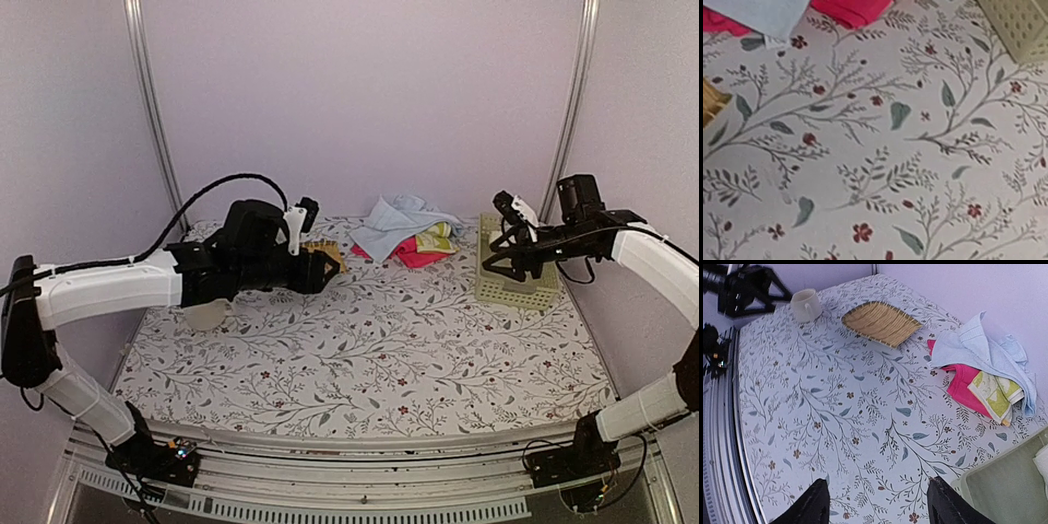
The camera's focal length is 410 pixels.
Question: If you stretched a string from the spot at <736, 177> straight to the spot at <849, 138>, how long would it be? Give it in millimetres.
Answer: 105 mm

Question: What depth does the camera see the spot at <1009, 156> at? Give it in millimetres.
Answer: 395 mm

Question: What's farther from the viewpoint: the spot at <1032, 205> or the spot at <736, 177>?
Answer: the spot at <1032, 205>

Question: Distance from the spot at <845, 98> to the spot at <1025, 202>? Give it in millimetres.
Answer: 199 mm

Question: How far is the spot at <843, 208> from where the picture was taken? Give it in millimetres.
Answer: 333 mm

